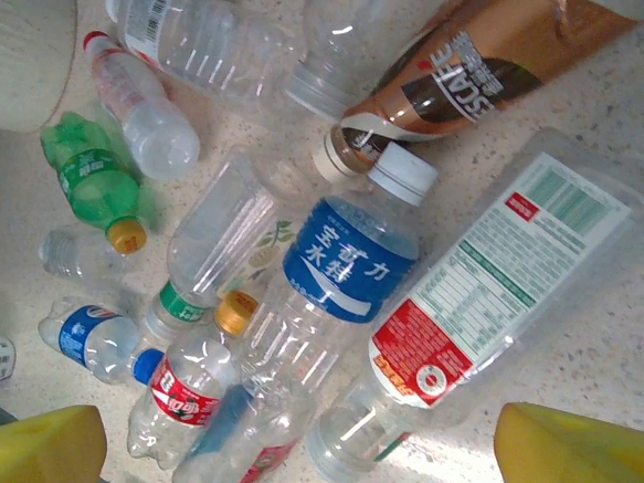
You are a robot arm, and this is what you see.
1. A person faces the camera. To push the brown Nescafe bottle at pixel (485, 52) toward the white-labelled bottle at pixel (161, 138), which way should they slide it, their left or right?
right
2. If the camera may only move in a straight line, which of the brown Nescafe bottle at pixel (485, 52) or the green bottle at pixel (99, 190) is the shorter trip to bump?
the brown Nescafe bottle
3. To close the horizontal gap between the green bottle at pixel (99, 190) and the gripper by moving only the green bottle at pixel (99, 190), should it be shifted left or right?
right
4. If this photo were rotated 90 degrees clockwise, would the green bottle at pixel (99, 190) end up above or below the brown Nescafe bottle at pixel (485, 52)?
above
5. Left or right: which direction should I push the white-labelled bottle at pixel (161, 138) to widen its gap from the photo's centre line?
left
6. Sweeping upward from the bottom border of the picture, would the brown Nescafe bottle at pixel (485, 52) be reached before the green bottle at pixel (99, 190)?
no
